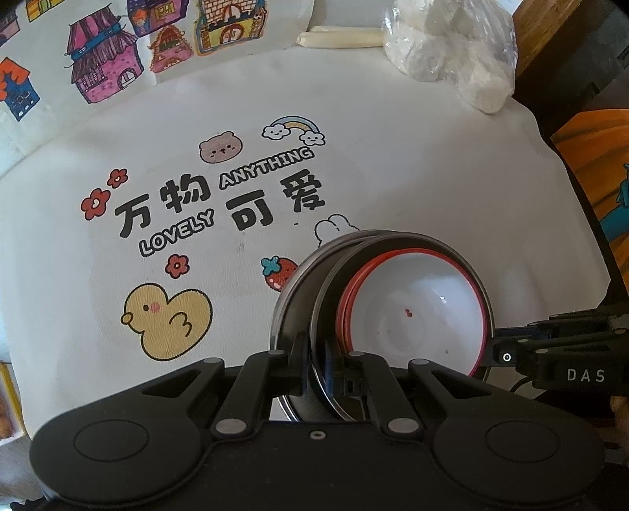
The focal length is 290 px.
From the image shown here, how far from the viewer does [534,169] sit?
328mm

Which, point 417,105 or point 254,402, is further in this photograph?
point 417,105

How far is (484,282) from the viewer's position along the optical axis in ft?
0.84

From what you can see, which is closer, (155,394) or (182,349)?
(155,394)

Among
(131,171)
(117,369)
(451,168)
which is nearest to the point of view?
(117,369)

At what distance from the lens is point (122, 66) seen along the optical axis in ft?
0.67

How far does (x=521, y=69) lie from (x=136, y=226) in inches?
24.85

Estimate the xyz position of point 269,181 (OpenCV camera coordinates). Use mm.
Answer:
(-41, -77, 244)

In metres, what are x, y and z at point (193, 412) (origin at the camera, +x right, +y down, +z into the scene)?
(-0.032, 0.037, 0.065)

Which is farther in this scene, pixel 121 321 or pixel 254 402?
pixel 121 321

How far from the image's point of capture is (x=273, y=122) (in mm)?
263

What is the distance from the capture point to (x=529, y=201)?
30.6 centimetres

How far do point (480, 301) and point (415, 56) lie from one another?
1.033ft

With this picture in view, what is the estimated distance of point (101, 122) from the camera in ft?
0.75

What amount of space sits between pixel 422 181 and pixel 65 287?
1.164 feet

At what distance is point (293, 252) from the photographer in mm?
232

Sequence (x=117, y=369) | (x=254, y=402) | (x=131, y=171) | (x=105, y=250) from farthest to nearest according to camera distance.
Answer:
(x=131, y=171) → (x=105, y=250) → (x=117, y=369) → (x=254, y=402)

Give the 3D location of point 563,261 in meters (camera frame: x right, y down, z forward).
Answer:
(0.334, -0.012, 0.294)

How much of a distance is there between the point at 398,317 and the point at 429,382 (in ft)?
0.29

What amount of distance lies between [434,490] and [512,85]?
0.43m

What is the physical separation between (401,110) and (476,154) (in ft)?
0.36

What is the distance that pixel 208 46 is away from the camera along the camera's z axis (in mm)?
248

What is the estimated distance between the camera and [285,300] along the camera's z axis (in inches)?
6.74
